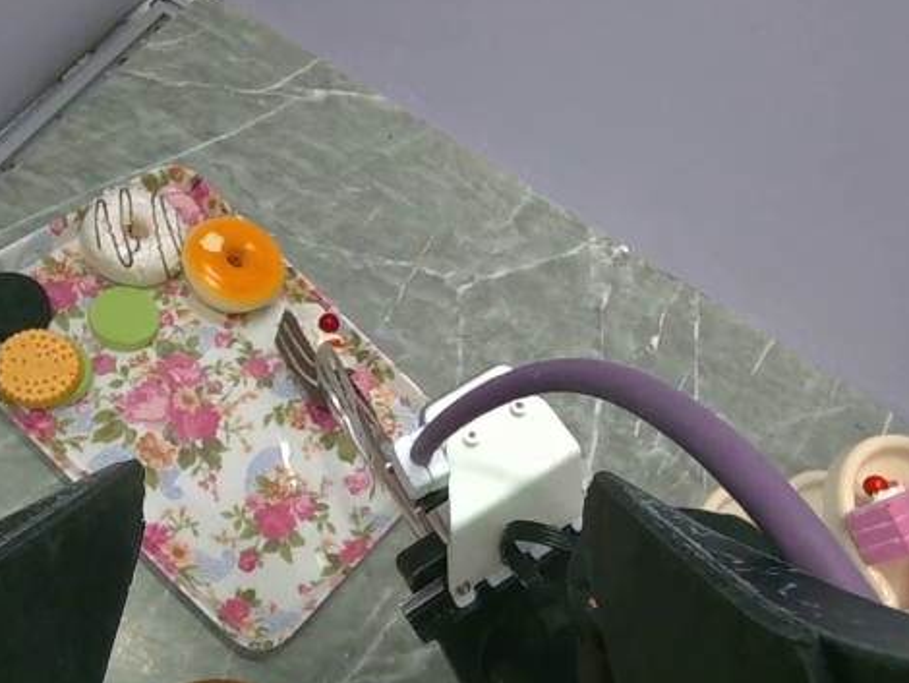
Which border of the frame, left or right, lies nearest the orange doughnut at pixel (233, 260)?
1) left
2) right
1
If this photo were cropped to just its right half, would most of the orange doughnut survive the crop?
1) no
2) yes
1
